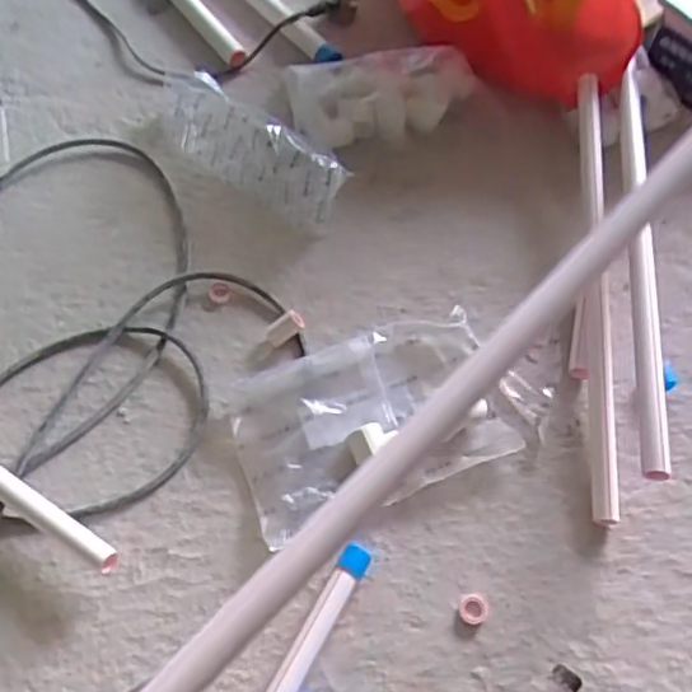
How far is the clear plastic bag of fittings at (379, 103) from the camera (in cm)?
83.4
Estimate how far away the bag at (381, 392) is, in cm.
64.2
